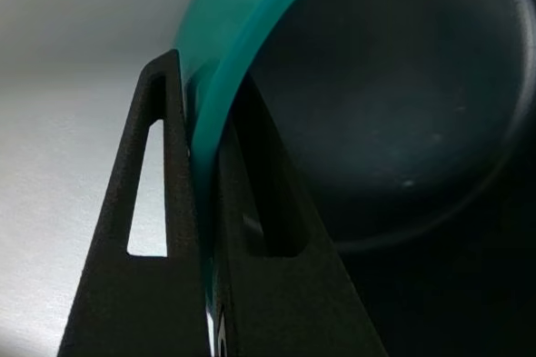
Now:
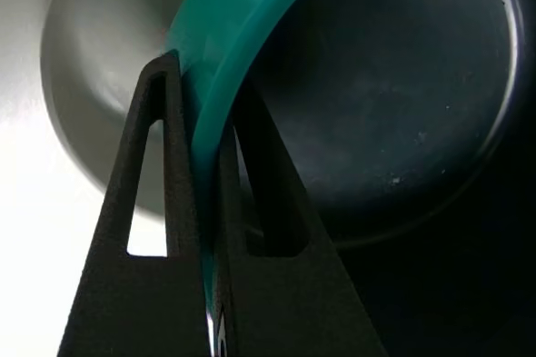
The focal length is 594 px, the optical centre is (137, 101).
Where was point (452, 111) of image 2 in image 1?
moved
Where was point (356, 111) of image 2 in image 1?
moved
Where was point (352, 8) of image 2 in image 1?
moved
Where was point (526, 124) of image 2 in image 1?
moved
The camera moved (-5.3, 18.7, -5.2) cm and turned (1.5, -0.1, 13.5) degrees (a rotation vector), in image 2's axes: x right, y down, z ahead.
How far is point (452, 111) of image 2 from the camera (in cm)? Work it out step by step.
Match in image 1: it moved, so can't triangulate
Depth by eye ≈ 13.5 cm
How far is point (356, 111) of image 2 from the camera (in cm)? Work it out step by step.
Match in image 1: it moved, so can't triangulate
Depth by eye ≈ 13.6 cm
